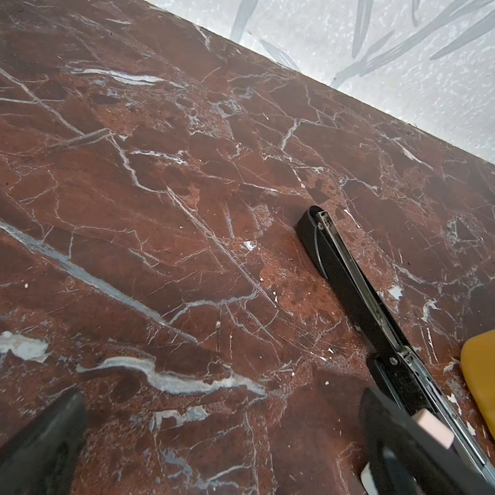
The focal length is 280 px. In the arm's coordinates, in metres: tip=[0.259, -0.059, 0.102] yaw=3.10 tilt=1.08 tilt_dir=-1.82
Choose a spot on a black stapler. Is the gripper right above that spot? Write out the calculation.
Black stapler: pixel (354, 291)
Spot straight below the gripper: (163, 422)
Offset right in the picture ≈ 0.156 m
Offset up in the picture ≈ 0.094 m
Picture right, in the arm's axes = (cos(yaw), sin(yaw)) = (cos(3.10), sin(3.10)) = (-0.999, 0.042)
Picture up, in the arm's axes = (-sin(yaw), cos(yaw)) = (-0.042, -0.999)
Move = offset right · picture right + offset up · picture up = 0.156 · (-0.999, 0.042) + 0.094 · (-0.042, -0.999) = (-0.160, -0.087) m
Goal = tip + move = (0.259, -0.059) + (-0.160, -0.087) = (0.099, -0.146) m
Length of the move = √((-0.160)² + (-0.087)²) = 0.182 m
Lined up (within 0.02 m)? 0.182 ≥ 0.02, so no
